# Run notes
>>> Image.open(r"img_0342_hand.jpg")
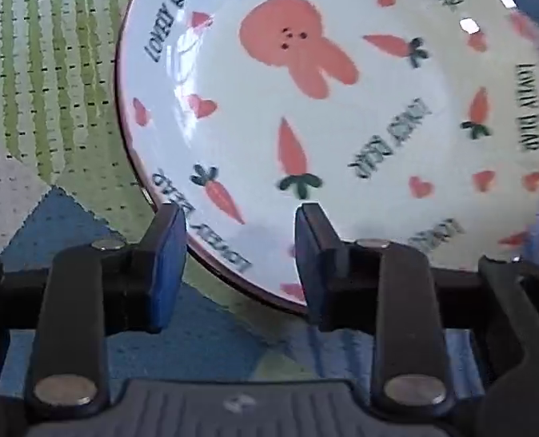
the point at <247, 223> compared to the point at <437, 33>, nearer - The point at <247, 223>
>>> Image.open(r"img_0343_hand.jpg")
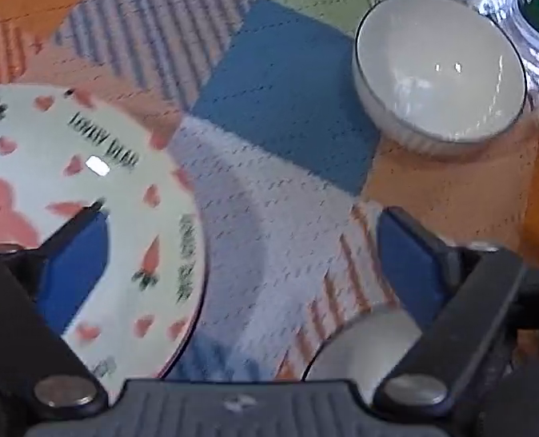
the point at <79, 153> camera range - 33.6 cm
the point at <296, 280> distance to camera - 35.8 cm
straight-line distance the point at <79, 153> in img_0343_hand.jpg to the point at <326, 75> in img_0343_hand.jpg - 18.4 cm
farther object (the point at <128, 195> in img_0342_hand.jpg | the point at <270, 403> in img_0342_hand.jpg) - The point at <128, 195> in img_0342_hand.jpg
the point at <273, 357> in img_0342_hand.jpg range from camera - 25.7 cm
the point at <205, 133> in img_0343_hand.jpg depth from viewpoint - 38.7 cm
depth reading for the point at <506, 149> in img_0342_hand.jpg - 26.7 cm
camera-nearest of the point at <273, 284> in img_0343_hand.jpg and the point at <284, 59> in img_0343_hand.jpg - The point at <273, 284> in img_0343_hand.jpg
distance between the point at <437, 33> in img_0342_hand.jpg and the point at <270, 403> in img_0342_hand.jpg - 26.0 cm
